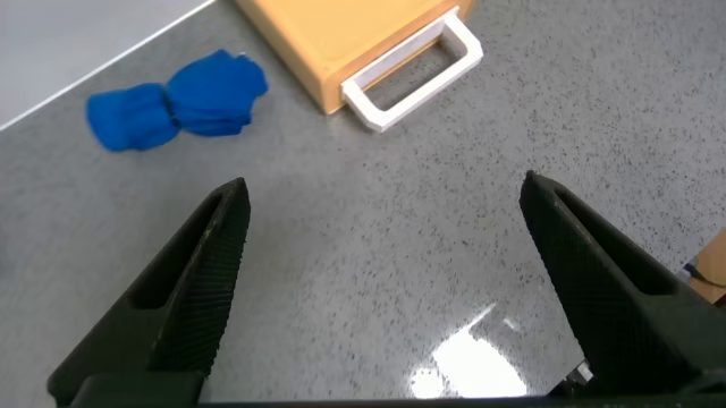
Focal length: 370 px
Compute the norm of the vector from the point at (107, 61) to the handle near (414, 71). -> 35.0 centimeters or so.
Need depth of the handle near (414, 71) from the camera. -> The camera is 41.5 centimeters from the handle near (414, 71).
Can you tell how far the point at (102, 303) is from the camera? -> The point at (102, 303) sits about 35.6 centimeters away.
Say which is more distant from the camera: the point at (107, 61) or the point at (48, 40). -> The point at (107, 61), I'd say.
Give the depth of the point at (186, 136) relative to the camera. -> Estimated at 39.6 centimeters.
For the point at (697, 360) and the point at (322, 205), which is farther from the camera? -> That would be the point at (322, 205).
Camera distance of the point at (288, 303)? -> The point at (288, 303) sits about 35.9 centimeters away.
